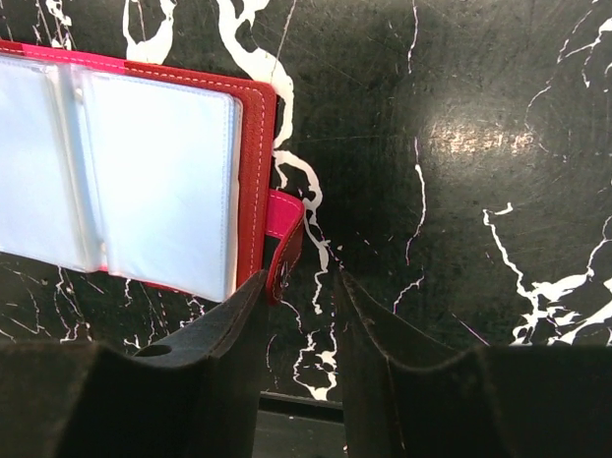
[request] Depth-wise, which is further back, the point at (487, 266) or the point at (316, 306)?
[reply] the point at (316, 306)
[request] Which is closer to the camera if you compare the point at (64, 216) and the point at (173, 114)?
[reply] the point at (173, 114)
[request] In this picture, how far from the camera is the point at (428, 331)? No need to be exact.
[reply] 7 inches
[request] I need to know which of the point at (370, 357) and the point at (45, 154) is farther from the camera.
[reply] the point at (45, 154)
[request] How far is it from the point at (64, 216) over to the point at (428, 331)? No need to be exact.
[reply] 7 inches
